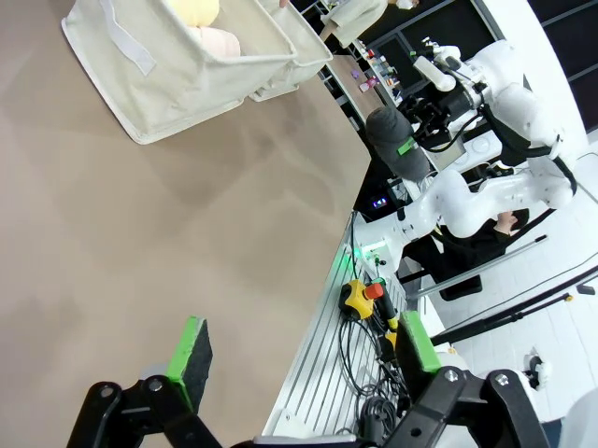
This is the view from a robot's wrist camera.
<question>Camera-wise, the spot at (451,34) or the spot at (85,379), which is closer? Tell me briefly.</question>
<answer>Going with the spot at (85,379).</answer>
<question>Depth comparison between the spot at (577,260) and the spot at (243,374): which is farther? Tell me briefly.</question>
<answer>I think the spot at (577,260).</answer>
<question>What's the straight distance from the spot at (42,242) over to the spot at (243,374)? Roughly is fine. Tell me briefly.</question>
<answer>231 mm</answer>
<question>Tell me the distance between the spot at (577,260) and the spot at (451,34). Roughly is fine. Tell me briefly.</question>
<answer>It's about 3105 mm.</answer>
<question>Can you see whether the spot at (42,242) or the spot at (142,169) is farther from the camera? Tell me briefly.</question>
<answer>Probably the spot at (142,169).</answer>
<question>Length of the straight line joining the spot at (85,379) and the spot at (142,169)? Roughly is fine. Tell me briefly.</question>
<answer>Looks like 221 mm.</answer>
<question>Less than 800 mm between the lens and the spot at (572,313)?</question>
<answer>nope</answer>
